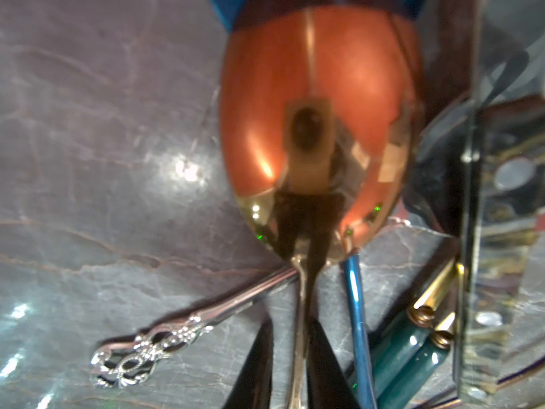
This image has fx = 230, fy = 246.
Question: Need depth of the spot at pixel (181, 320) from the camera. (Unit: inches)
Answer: 3.6 in.

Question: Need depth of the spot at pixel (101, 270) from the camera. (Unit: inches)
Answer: 3.2 in.

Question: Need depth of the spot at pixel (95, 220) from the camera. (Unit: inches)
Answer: 2.8 in.

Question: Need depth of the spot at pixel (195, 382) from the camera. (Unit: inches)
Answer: 4.7 in.

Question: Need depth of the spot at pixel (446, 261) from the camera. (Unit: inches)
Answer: 2.9 in.

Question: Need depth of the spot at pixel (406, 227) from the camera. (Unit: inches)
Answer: 2.7 in.

